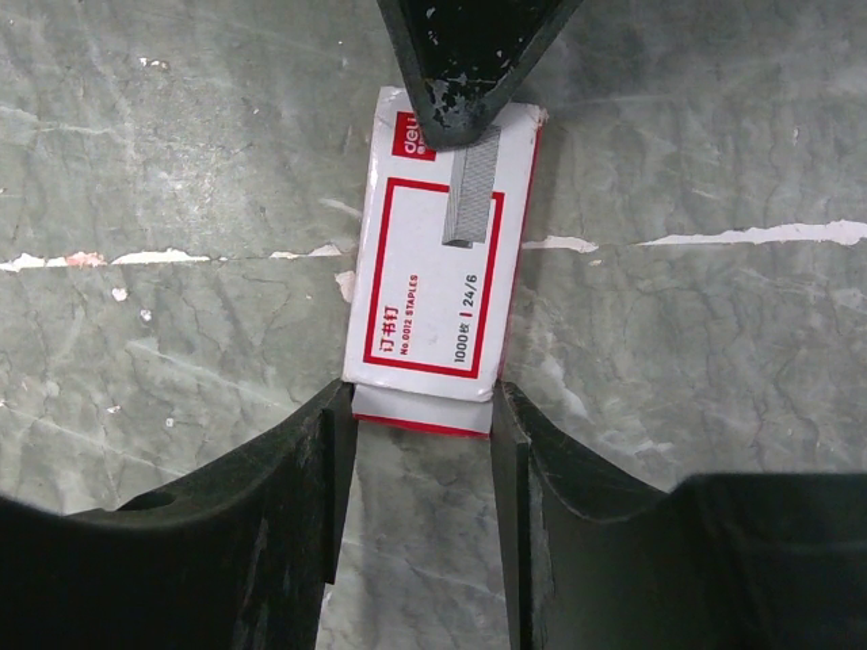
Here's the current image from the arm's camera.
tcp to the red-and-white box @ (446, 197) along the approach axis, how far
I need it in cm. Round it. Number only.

3

